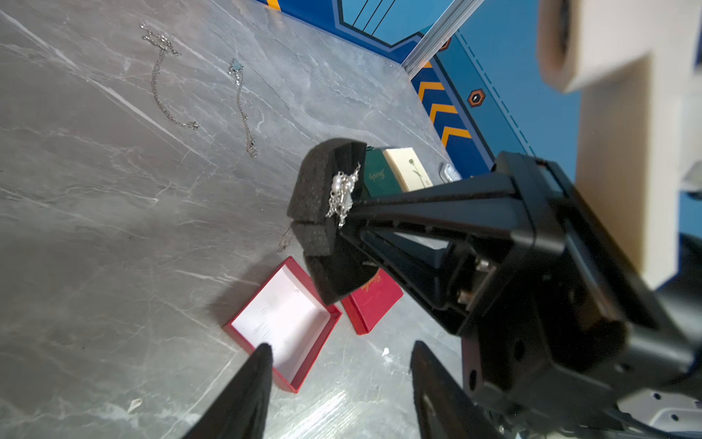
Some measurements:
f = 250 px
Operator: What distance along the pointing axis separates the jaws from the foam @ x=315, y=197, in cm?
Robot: Estimated 2.7 centimetres.
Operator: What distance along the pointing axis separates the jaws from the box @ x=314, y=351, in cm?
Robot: Estimated 9.5 centimetres.
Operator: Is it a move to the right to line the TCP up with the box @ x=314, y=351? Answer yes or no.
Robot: No.
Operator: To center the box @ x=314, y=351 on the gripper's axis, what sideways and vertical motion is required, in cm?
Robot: You'd move 2.9 centimetres left and 13.1 centimetres down.
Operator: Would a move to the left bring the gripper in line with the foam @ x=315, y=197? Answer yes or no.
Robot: Yes.
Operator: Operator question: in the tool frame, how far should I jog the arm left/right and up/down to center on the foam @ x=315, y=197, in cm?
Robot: You'd move 1.1 centimetres left and 5.0 centimetres up.
